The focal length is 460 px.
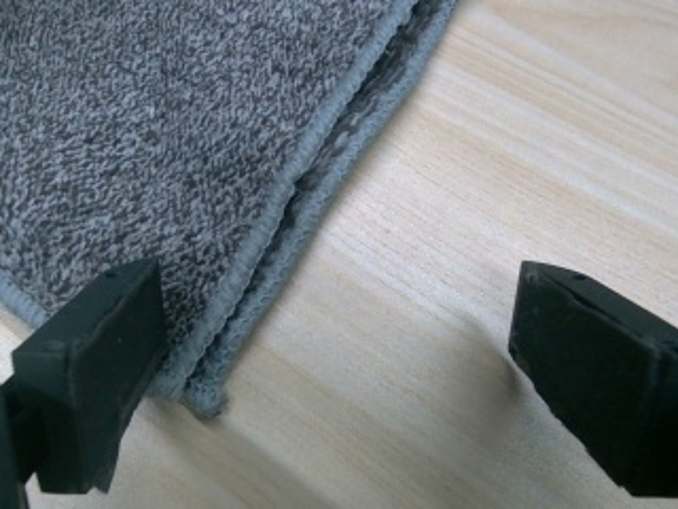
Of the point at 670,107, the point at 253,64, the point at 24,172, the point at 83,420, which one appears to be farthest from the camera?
the point at 670,107

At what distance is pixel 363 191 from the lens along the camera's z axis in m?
0.125

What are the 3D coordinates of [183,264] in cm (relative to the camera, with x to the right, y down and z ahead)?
(-3.2, 0.2, 9.1)

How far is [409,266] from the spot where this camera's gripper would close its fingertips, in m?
0.020

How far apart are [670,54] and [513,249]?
0.093 metres

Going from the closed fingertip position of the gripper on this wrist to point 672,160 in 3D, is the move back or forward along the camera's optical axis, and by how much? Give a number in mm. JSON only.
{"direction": "forward", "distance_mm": 25}

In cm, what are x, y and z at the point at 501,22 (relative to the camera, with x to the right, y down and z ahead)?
(5.3, -7.6, 15.6)

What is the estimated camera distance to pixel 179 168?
0.322 feet

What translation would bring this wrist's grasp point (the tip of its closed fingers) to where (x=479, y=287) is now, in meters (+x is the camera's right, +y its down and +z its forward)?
(0.036, 0.002, 0.004)

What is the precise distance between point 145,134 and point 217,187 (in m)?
0.022

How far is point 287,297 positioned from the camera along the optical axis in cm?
11.0

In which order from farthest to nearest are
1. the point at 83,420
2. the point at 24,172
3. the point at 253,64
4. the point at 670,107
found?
1. the point at 670,107
2. the point at 253,64
3. the point at 24,172
4. the point at 83,420

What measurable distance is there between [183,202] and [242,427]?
0.165 ft

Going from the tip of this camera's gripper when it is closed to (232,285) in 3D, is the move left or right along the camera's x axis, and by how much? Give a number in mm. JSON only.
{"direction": "left", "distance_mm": 20}

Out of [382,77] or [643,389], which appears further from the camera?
[382,77]

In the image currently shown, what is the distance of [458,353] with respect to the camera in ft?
0.359

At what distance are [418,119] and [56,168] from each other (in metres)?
0.096

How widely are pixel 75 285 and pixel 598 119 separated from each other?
0.146 metres

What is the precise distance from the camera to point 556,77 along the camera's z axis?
0.483 feet

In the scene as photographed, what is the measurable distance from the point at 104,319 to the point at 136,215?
1.40 inches

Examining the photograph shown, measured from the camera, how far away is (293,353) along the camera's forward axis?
106 mm

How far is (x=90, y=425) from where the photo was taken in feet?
0.195

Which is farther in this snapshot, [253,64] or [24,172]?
[253,64]

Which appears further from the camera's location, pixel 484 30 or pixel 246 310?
pixel 484 30

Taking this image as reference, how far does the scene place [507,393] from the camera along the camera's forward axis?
0.107 metres

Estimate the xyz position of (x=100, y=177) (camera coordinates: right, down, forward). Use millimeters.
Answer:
(-51, -17, 95)

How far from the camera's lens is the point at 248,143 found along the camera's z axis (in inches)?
4.02
